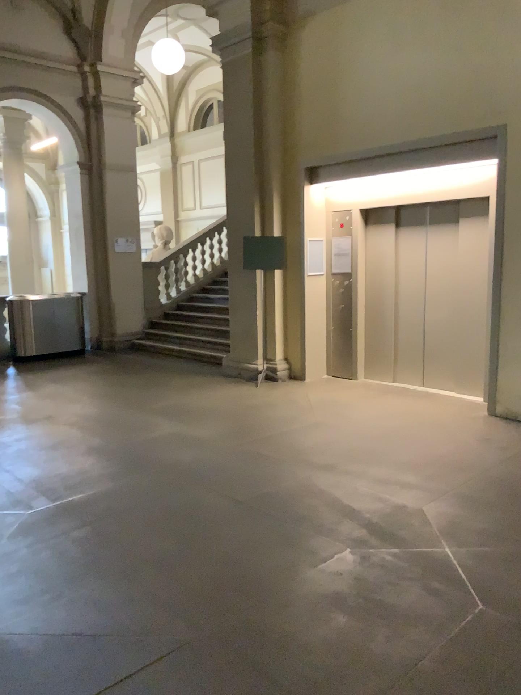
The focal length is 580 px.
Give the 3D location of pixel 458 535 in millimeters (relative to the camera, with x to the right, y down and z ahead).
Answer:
(1091, 1068, 3168)

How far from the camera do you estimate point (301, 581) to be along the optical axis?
2.75 m

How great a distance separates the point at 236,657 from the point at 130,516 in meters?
1.41

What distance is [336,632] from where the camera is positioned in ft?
7.81

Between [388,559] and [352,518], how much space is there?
0.47 meters

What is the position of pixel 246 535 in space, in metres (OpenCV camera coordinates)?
(-0.07, 1.08, 3.22)

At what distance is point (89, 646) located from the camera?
2.32m

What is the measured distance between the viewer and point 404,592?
8.71 ft

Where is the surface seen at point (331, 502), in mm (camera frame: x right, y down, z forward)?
(449, 1018, 3627)

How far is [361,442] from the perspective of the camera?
472 centimetres

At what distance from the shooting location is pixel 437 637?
7.65 feet

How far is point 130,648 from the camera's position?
230 centimetres

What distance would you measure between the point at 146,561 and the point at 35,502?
1.12 metres

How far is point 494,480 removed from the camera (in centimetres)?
388

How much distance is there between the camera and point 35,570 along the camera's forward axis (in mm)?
2875

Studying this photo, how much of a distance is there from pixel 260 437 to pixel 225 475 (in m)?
0.88
